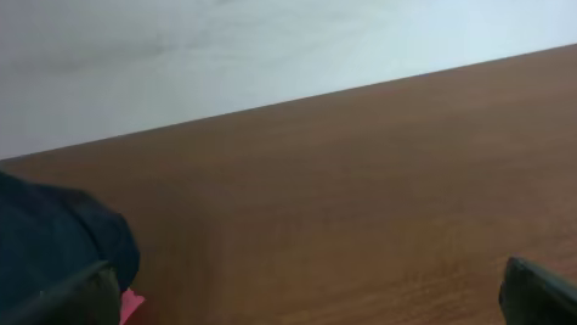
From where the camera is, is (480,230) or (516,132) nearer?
(480,230)

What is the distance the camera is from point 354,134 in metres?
0.498

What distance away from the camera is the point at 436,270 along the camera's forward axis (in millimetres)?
300

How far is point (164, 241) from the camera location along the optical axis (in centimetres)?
39.6

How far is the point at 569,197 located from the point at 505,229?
0.240ft

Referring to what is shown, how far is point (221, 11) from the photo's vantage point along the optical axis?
54.5cm

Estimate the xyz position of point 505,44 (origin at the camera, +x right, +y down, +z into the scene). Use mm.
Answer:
(350, -189, 600)

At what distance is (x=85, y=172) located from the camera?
55.1cm

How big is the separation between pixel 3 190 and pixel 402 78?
53.1 centimetres

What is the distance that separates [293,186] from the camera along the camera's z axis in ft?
1.409

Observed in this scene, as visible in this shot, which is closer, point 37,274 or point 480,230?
point 37,274

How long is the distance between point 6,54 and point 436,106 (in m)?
0.593

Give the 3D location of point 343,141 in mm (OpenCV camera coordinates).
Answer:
(69, -26, 489)

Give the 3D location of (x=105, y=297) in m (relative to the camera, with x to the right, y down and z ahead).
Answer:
(-0.041, 0.030, 0.093)

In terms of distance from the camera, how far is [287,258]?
1.126 ft

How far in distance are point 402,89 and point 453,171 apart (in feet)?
0.725

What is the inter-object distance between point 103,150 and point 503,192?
53.4 cm

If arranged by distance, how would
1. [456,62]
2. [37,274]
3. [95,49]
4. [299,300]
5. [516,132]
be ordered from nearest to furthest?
1. [37,274]
2. [299,300]
3. [516,132]
4. [95,49]
5. [456,62]

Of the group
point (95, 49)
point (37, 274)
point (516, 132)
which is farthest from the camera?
point (95, 49)

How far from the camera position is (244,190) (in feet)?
1.446

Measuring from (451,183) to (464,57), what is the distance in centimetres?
31.8

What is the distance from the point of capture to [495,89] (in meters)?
0.527

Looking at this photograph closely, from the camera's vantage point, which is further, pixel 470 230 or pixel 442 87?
pixel 442 87
